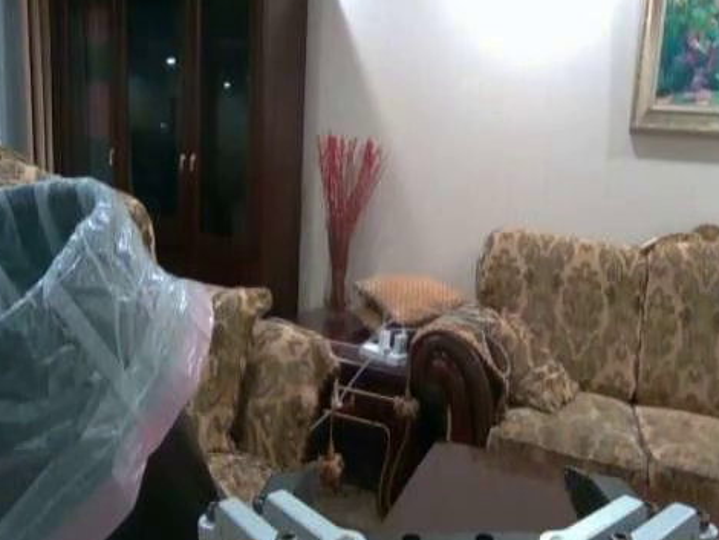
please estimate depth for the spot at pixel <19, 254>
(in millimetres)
approximately 444 mm
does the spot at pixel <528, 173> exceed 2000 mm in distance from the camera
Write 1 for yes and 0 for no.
1
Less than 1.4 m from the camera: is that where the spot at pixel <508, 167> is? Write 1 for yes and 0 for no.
0
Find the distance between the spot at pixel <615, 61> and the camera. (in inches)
approximately 94.2 in
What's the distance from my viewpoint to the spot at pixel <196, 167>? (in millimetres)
approximately 2933 mm
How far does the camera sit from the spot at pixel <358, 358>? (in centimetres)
approximately 212.2 cm
